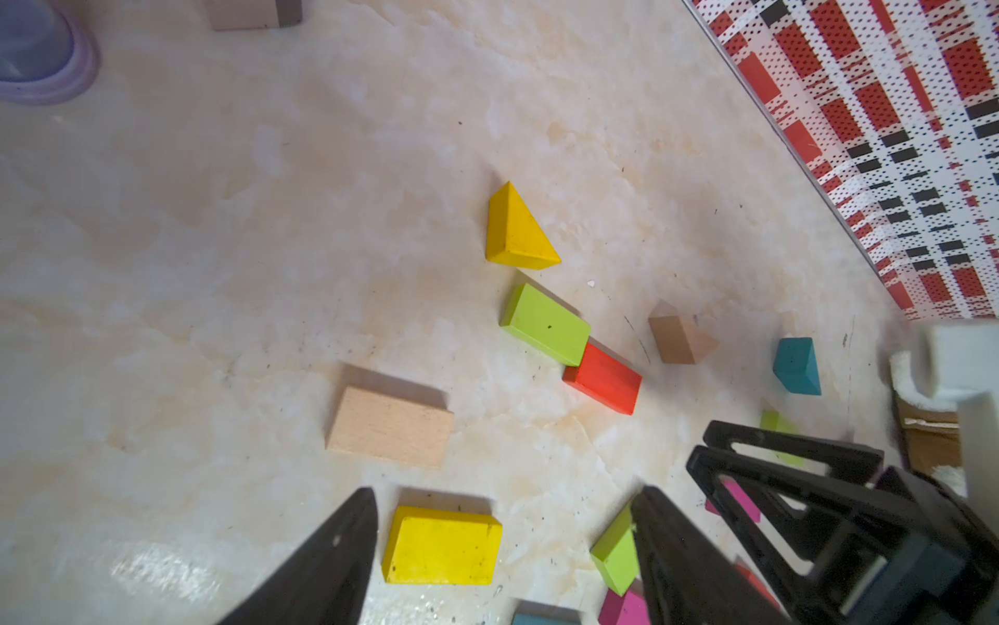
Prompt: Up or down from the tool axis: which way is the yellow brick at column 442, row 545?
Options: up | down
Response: down

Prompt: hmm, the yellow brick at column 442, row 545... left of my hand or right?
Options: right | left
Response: left

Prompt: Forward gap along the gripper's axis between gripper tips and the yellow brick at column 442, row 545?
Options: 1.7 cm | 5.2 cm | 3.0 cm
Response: 5.2 cm

